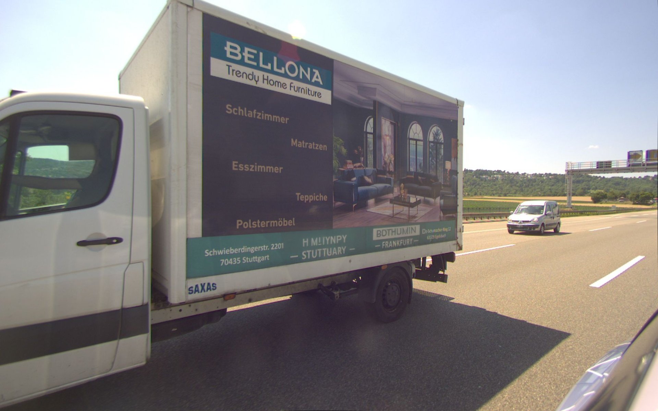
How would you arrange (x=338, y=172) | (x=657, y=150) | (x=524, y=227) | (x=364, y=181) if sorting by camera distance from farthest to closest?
(x=657, y=150) → (x=524, y=227) → (x=364, y=181) → (x=338, y=172)

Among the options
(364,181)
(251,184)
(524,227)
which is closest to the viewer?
(251,184)

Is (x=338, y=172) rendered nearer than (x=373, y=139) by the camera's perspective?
Yes

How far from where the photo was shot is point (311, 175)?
3.31 metres

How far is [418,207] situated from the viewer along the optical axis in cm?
447

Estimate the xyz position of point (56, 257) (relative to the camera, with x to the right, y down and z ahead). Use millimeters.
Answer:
(-1693, 339, 2145)

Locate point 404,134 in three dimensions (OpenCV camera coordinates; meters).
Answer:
(1.00, -0.81, 4.26)

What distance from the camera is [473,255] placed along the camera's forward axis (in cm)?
976

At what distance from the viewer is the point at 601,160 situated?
49557 mm

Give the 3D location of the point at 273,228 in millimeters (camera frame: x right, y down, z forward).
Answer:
(-455, 229, 3021)

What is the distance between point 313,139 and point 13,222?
7.48 feet

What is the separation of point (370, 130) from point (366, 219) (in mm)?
966

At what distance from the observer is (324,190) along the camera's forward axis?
342 cm

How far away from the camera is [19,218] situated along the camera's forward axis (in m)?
2.06

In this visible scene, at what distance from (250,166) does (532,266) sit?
786 cm

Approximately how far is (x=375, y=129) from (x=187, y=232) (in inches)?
90.1

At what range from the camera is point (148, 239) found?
2501mm

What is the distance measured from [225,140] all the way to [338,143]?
1.15 m

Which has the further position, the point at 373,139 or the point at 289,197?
the point at 373,139

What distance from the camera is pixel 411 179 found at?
4.33m

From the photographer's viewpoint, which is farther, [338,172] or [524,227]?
[524,227]

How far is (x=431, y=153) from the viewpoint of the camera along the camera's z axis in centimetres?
465

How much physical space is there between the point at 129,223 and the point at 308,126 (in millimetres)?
1722
